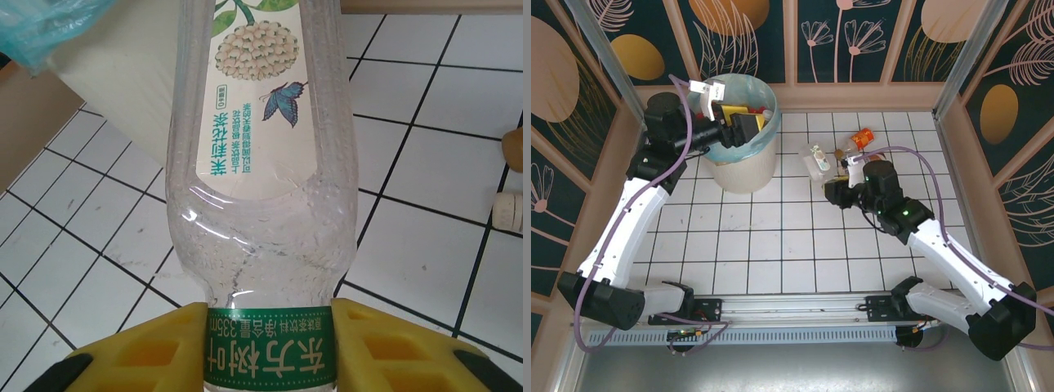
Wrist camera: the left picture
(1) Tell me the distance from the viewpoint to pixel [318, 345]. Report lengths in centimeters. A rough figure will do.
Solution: 8 cm.
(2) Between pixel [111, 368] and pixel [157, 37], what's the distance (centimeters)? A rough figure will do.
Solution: 23 cm.
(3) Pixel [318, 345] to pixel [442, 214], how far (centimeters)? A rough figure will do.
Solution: 28 cm.
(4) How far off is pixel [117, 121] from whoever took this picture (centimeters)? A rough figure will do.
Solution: 31 cm.
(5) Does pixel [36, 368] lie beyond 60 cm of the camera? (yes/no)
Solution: No.
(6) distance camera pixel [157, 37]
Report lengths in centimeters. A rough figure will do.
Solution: 22 cm.
